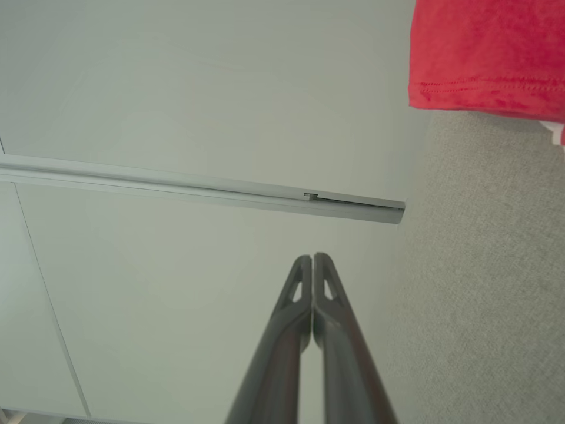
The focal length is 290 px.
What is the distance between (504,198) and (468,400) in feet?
0.50

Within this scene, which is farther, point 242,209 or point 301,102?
point 242,209

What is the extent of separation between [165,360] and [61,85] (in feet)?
2.87

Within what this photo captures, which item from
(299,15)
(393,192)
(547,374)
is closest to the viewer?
(547,374)

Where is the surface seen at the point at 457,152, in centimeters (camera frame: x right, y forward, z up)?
(17.1, 27.5, 5.9)

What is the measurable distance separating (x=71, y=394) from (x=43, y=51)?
1.23m

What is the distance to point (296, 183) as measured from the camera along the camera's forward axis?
2.419 feet

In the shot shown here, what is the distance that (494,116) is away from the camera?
22.2 cm

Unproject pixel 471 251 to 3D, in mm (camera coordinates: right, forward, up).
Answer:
(153, 221, -32)

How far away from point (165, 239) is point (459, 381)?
794 mm

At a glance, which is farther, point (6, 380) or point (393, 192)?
point (6, 380)

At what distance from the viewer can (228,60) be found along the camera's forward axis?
65.2 cm

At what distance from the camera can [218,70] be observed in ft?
2.17

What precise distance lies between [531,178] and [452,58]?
91 mm

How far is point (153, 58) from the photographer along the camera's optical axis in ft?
2.18

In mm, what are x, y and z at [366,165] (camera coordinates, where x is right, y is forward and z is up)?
(205, 704, 114)

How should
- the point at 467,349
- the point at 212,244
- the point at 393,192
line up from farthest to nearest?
the point at 212,244
the point at 393,192
the point at 467,349

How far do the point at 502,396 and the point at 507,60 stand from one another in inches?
7.84

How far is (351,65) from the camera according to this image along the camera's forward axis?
629mm

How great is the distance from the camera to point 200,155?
0.74 meters

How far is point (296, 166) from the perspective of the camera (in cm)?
72.2

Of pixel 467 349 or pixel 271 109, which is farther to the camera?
pixel 271 109

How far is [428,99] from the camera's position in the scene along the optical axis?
0.630ft
